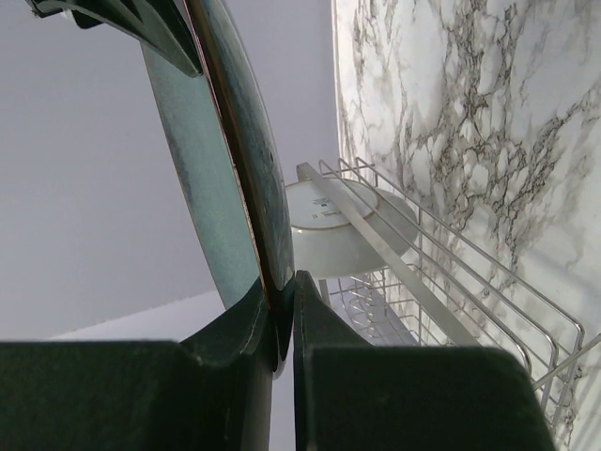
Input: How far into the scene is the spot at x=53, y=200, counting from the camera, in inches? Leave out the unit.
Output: 23.3
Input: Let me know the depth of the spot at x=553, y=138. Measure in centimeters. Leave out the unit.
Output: 25.9
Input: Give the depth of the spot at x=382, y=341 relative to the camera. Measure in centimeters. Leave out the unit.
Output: 60.1
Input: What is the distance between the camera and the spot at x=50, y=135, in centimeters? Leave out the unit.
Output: 54.9
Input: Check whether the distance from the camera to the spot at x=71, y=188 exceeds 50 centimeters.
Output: yes
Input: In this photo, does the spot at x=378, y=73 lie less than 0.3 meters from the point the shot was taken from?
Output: no
